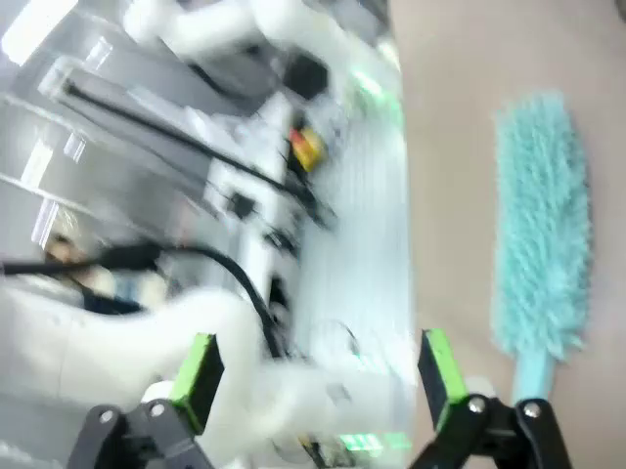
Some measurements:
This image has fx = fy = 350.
the duster seen at (538, 245) z distance from camera	32.4 cm.
d(the duster seen at (538, 245), the spot at pixel (373, 365))	37.7 cm.
depth margin the spot at pixel (484, 29) over the spot at pixel (585, 73)	16.2 cm.
closer: the spot at pixel (534, 239) or the spot at pixel (414, 221)	The spot at pixel (534, 239).
measured depth of the spot at pixel (373, 365)	60.0 cm.
the spot at pixel (484, 29) / the spot at pixel (534, 239) distance	40.7 cm.
